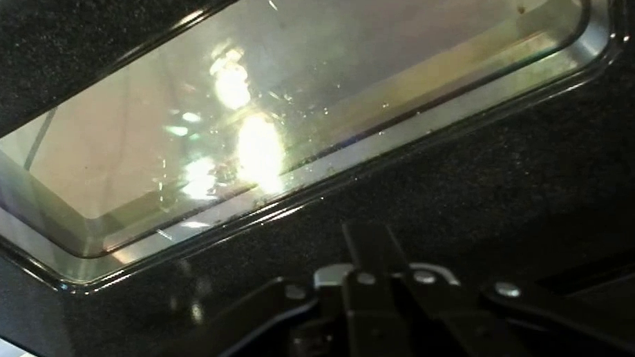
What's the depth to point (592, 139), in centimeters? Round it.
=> The depth is 33 centimeters.
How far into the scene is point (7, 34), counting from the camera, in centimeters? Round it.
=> I'd estimate 23 centimeters.
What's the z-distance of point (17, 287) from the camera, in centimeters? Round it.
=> 36 centimeters.
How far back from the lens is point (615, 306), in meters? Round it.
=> I'd estimate 0.45 meters.
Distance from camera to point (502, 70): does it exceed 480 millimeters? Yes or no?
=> no
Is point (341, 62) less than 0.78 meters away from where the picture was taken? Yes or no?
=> yes
